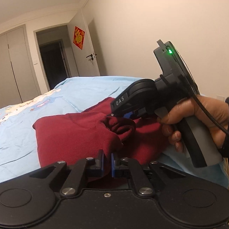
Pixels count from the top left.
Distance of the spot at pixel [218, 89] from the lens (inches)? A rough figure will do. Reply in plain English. From the lens, the spot at pixel [218, 89] is about 41 in away.
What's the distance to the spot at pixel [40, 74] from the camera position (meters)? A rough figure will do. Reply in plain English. Seen from the camera, the spot at pixel [40, 74] lies at a depth of 2.54 m.
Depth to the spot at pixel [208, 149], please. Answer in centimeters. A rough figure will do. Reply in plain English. The spot at pixel [208, 149] appears at a camera distance of 14 cm.
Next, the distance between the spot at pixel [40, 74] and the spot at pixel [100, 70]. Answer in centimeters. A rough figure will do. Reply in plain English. The spot at pixel [40, 74] and the spot at pixel [100, 70] sit about 138 cm from each other.
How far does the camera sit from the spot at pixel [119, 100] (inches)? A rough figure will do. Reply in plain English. The spot at pixel [119, 100] lies at roughly 8 in from the camera.
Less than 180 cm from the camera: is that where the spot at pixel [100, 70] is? Nope
